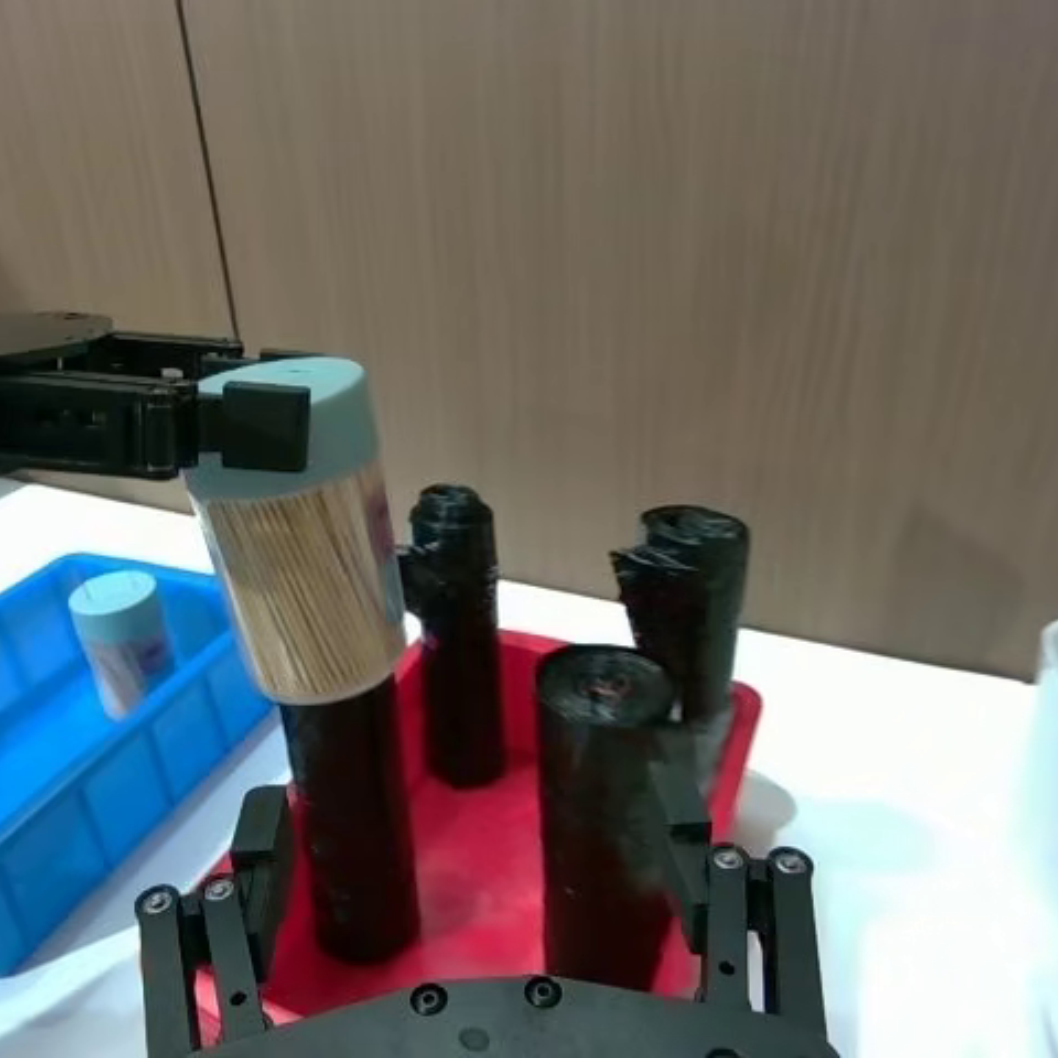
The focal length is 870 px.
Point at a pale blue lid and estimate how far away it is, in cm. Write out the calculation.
Pixel: (115, 607)
Endpoints: (73, 615), (159, 600)
Size in the image = √((159 - 73)² + (615 - 600)²) = 87 px
Physical size ≈ 4.8 cm
Distance = focal length · physical size / size in the image = 870 · 4.8 / 87 = 48.0 cm
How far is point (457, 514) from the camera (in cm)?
40.2
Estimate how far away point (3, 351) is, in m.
0.18
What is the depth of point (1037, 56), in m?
0.39
